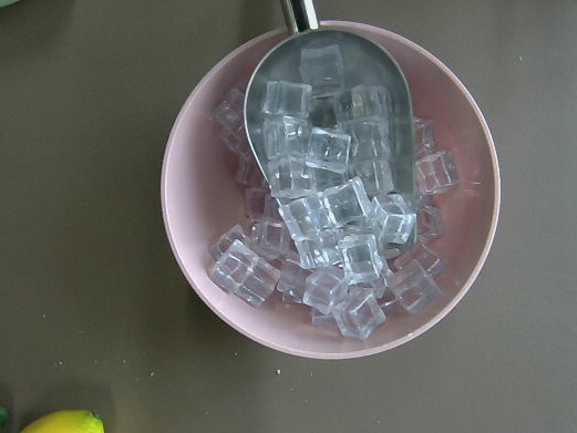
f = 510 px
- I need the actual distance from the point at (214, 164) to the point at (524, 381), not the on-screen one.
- Best guess: 283 millimetres.
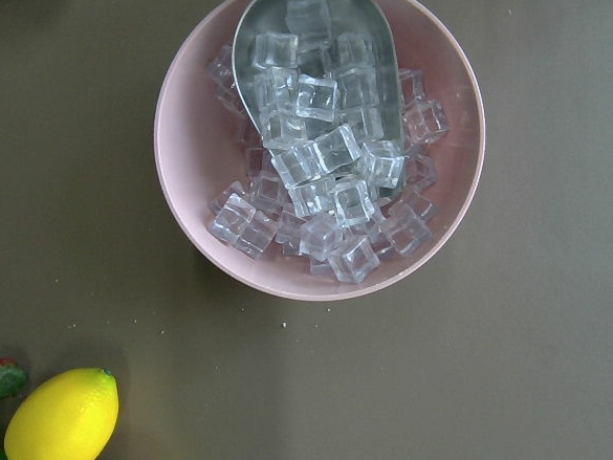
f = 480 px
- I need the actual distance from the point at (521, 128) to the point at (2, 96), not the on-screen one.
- Best guess: 427 millimetres.
